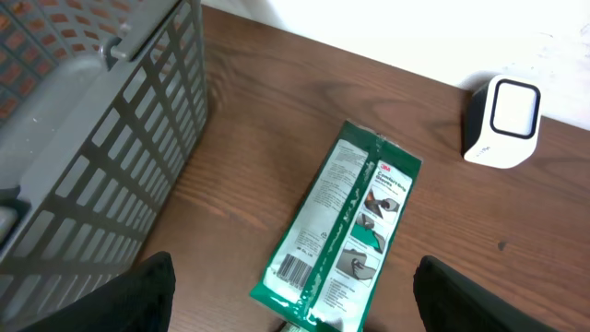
Does the width of the barcode exceed 3 in?
(A) Yes
(B) No
B
How far back from the lens is the long green packet?
(A) 14 in
(B) 4 in
(C) 8 in
A
